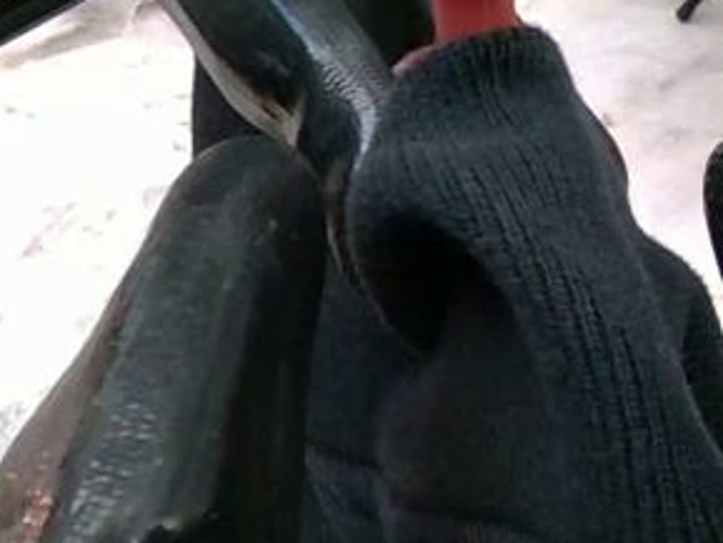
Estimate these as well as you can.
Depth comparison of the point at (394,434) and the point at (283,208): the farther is the point at (394,434).
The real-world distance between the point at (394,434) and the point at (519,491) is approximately 1 inch.
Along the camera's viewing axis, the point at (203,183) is 3 inches out.
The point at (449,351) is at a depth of 4 inches.
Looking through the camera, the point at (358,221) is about 4 inches away.
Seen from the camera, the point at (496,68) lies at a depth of 4 inches.
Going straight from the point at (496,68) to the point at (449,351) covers 1 inch.
